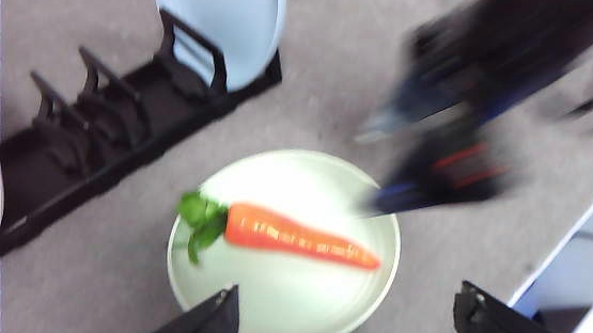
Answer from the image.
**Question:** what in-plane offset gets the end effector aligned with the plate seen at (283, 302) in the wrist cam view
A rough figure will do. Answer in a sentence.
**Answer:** Aligning the claw with the plate in the gripper frame takes 6 cm left and 15 cm down.

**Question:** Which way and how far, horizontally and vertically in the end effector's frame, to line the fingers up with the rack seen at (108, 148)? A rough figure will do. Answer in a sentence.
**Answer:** Aligning the claw with the rack seen at (108, 148) in the gripper's frame takes 24 cm left and 5 cm down.

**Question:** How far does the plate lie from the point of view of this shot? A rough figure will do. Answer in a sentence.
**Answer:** The plate lies at roughly 41 cm from the camera.

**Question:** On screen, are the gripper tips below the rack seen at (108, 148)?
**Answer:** Yes.

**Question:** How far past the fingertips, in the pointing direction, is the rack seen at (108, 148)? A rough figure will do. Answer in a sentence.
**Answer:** Ignoring sideways offset, the rack is ahead of the fingertips along the tool axis by 36 cm.

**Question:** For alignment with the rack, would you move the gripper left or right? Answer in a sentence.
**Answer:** For alignment with the rack, the direction of travel is left.

